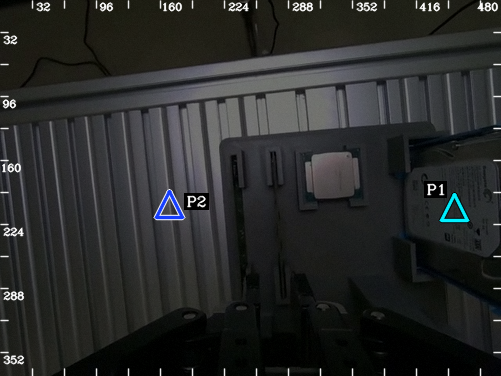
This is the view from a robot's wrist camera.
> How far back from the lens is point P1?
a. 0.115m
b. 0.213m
b
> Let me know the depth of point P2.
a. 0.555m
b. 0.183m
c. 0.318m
c
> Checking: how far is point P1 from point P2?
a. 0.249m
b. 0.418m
a
